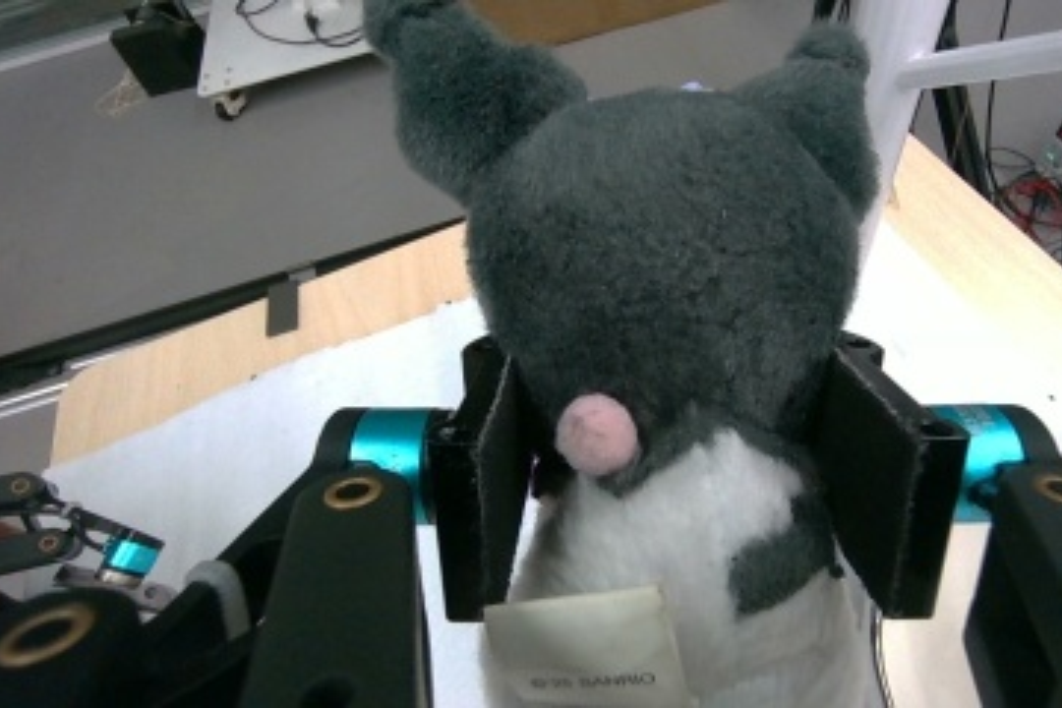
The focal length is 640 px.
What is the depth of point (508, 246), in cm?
8.8
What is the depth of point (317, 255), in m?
1.343
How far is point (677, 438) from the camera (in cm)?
8.5
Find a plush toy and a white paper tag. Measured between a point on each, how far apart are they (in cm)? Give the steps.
Plush toy: at (665, 202), depth ≈ 8.3 cm
White paper tag: at (582, 647), depth ≈ 7.5 cm
Gap across the image ≈ 5.5 cm
Depth gap = 8.3 - 7.5 = 0.8 cm
Straight-line distance = √(gap across the image² + depth gap²) = √(5.5² + 0.8²) = 5.6 cm
